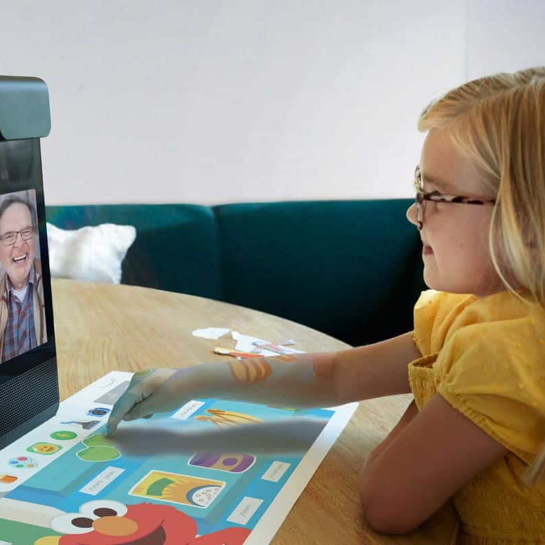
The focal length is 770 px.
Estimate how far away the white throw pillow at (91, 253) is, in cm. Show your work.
Edges: (47, 236), (136, 236)
Actual span: about 28.5 cm
Span in pixels = 136 - 47 = 89 px
Depth = focal length * actual span / span in pixels = 770 * 28.5 / 89 = 246.6 cm
